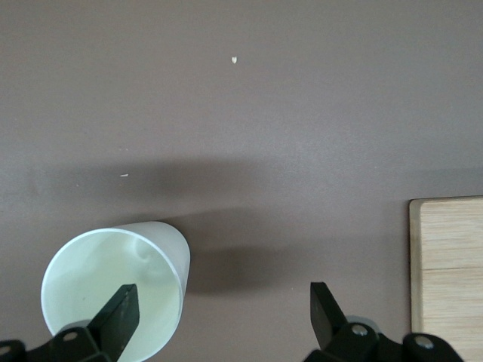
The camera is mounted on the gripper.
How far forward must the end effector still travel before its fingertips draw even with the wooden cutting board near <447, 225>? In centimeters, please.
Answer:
5.7 cm
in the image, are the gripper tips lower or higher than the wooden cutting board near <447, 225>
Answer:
lower
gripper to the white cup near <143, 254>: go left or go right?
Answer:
left
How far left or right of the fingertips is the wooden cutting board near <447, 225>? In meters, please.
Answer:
right 0.166 m
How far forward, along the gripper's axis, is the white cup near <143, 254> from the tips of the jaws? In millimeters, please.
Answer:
71 mm
